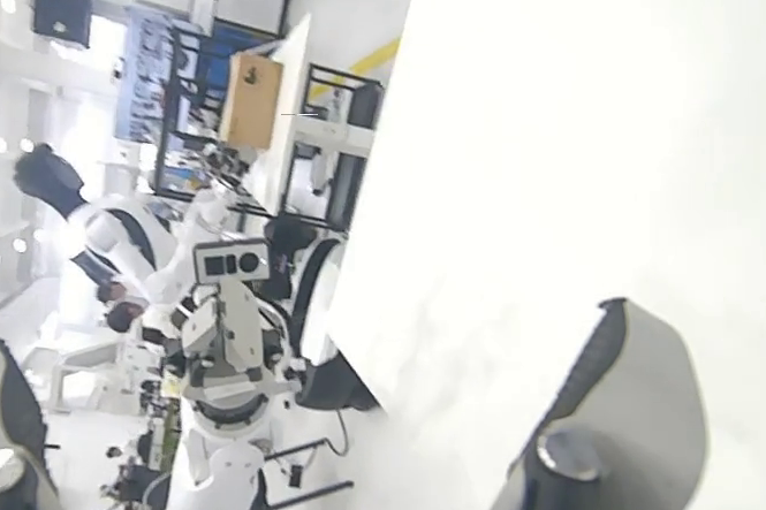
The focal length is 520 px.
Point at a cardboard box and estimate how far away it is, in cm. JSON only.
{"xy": [248, 116], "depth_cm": 188.6}
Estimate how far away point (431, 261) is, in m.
0.52
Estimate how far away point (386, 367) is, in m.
0.60
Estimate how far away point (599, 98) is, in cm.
32.4
